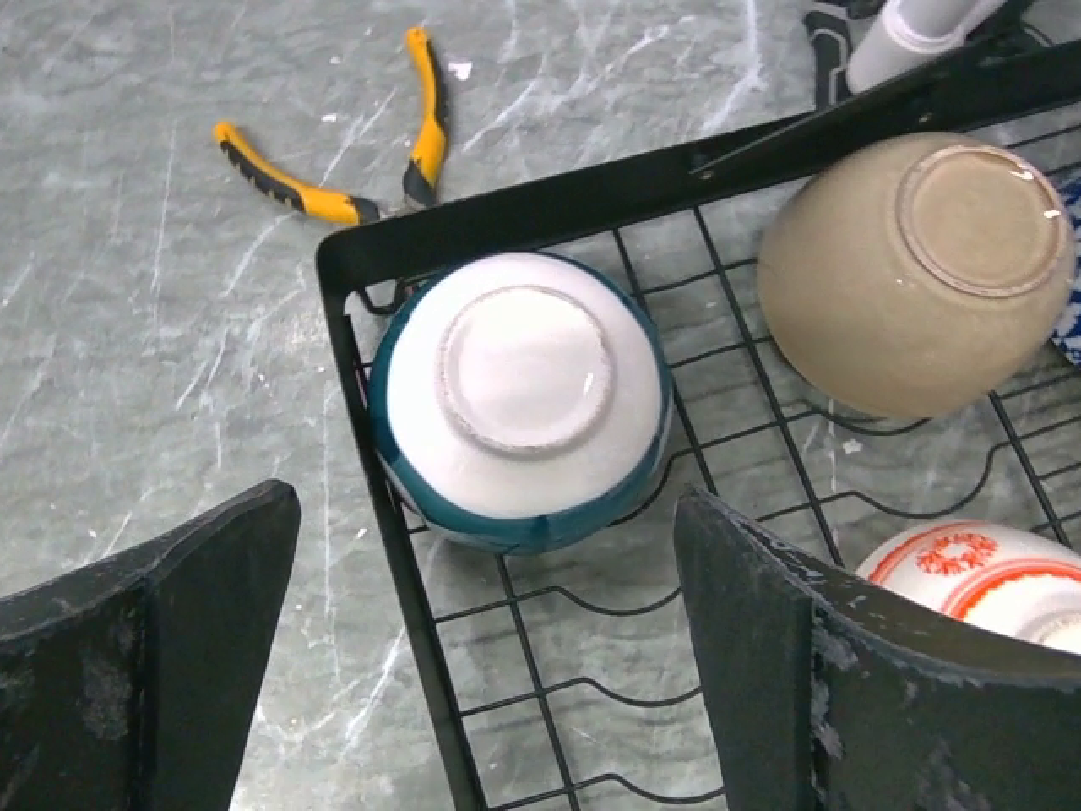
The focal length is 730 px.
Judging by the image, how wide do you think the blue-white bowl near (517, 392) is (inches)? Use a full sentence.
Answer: Edge to edge, the blue-white bowl near (517, 392) spans 4.0 inches.
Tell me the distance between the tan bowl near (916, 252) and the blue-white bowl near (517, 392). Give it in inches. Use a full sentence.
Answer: In the real scene, the tan bowl near (916, 252) and the blue-white bowl near (517, 392) are separated by 5.7 inches, point to point.
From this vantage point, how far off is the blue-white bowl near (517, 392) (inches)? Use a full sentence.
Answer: The blue-white bowl near (517, 392) has a depth from the camera of 9.2 inches.
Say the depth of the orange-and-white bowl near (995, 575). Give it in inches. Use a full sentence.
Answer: The z-distance from the camera to the orange-and-white bowl near (995, 575) is 9.6 inches.
